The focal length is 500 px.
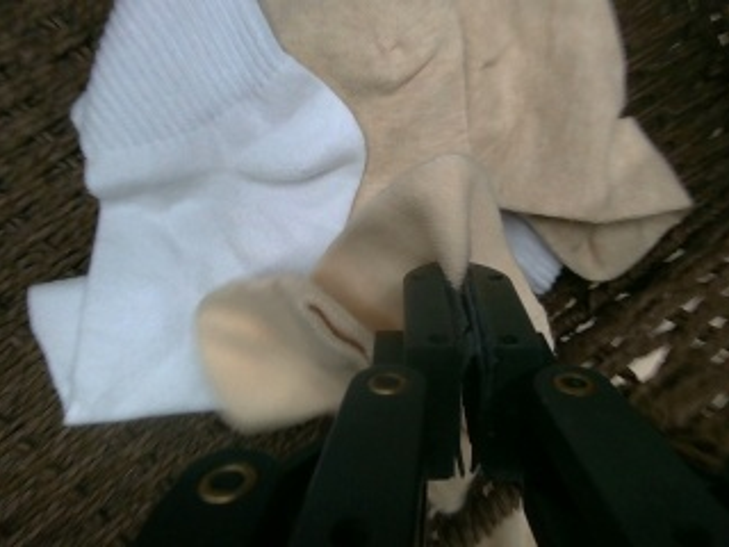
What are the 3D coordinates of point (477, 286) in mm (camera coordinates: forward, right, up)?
(101, 23, -3)

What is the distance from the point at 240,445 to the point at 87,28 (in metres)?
0.155

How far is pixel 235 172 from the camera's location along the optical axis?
0.552 feet

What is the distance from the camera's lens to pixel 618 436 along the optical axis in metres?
0.058

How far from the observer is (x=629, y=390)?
14.7 cm

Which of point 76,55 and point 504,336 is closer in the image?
point 504,336

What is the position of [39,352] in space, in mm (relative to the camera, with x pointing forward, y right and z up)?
(178, -110, -27)

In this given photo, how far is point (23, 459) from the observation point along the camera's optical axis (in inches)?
7.09

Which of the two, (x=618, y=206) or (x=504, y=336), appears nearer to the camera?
(x=504, y=336)

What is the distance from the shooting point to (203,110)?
0.524 ft

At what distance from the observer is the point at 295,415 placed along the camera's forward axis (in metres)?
0.167

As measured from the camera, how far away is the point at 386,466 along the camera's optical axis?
0.056 metres

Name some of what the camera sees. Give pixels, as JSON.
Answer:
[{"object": "soft beige fabric sock", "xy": [413, 215]}]

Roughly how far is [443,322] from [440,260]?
0.033 m

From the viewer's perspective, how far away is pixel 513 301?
0.300 ft

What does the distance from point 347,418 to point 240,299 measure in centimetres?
10.4

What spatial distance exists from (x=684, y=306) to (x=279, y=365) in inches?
5.58

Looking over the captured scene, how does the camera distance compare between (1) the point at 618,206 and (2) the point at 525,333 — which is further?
(1) the point at 618,206
